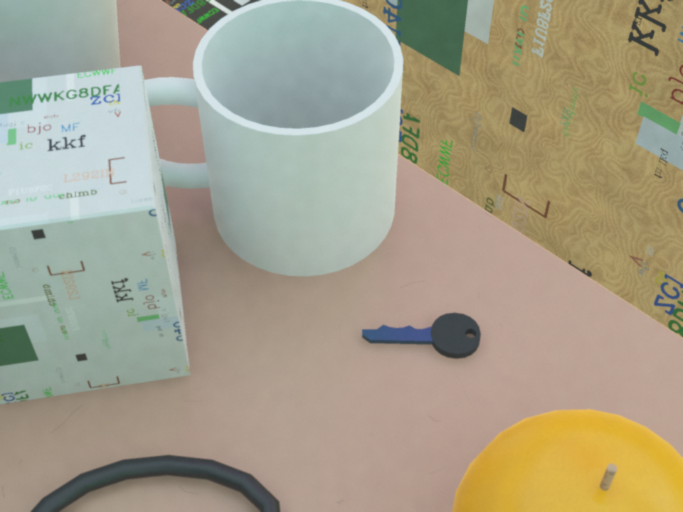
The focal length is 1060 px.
the spot at 265,183 z distance from camera: 14.5 inches.
point-to-point distance the key at 437,335–the mug at 294,173: 3.2 inches.
camera-to-mug at 294,173 distance: 14.3 inches.
farther of the spot at 79,146 and the spot at 431,370: The spot at 431,370.
